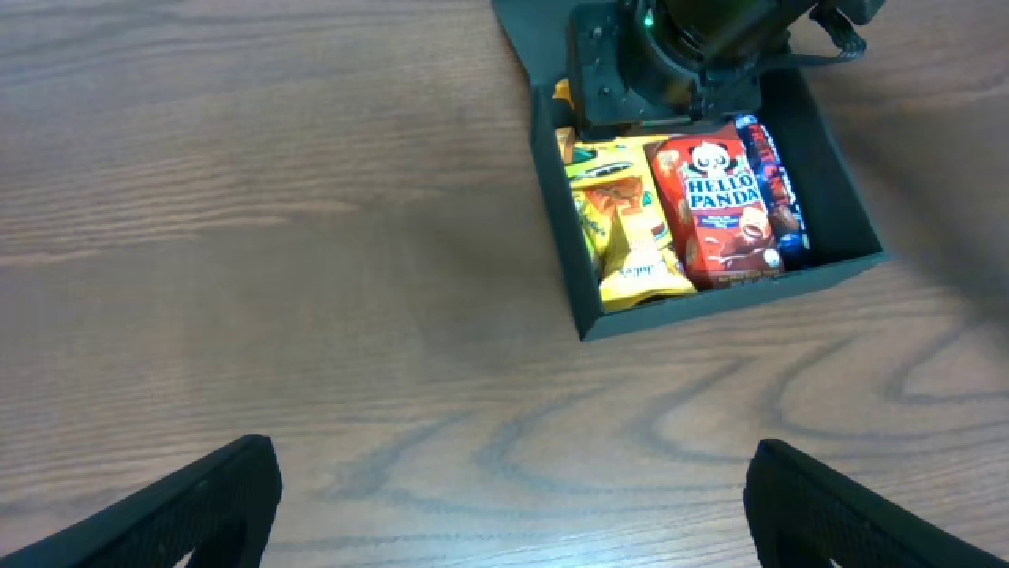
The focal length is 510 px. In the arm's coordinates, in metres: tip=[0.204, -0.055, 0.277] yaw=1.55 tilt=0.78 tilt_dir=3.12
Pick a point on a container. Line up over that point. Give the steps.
Container: pixel (718, 300)
Going straight down, the gripper lands at: (507, 459)
Error right in the image ~ 0.134 m
Error up in the image ~ 0.098 m
Image right, in the arm's axes = (cos(yaw), sin(yaw)) = (cos(1.55), sin(1.55)) = (0.021, 1.000)
Image up, in the arm's axes = (-sin(yaw), cos(yaw)) = (-1.000, 0.021)
Move = error right * image right + error up * image up = 0.134 * (0.021, 1.000) + 0.098 * (-1.000, 0.021) = (-0.095, 0.136) m
Target = tip + move = (0.204, -0.055) + (-0.095, 0.136) = (0.109, 0.081) m
Length of the move = sqrt((-0.095)**2 + 0.136**2) = 0.166 m
Lined up to begin with (within 0.02 m)? 0.166 >= 0.02, so no
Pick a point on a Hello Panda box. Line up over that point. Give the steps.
Hello Panda box: pixel (718, 205)
Going straight down, the gripper lands at: (507, 459)
Error right in the image ~ 0.151 m
Error up in the image ~ 0.176 m
Image right, in the arm's axes = (cos(yaw), sin(yaw)) = (cos(1.55), sin(1.55)) = (0.021, 1.000)
Image up, in the arm's axes = (-sin(yaw), cos(yaw)) = (-1.000, 0.021)
Move = error right * image right + error up * image up = 0.151 * (0.021, 1.000) + 0.176 * (-1.000, 0.021) = (-0.173, 0.155) m
Target = tip + move = (0.204, -0.055) + (-0.173, 0.155) = (0.031, 0.100) m
Length of the move = sqrt((-0.173)**2 + 0.155**2) = 0.232 m
Lined up to begin with (within 0.02 m)? 0.232 >= 0.02, so no
